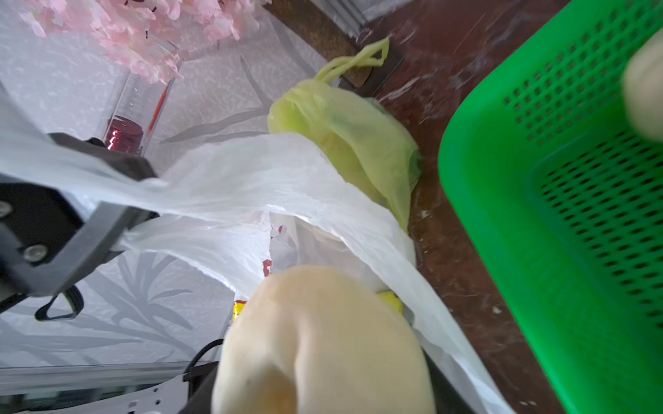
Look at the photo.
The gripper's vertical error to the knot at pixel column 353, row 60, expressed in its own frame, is 114mm up.
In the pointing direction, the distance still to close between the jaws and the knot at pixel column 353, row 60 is 291mm.
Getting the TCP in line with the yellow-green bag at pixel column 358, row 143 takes 38mm to the right and 30mm up.
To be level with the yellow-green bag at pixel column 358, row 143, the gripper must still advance 212mm.
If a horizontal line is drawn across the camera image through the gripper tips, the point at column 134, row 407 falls below it.
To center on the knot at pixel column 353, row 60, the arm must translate right.
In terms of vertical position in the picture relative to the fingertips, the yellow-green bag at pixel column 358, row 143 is further up.
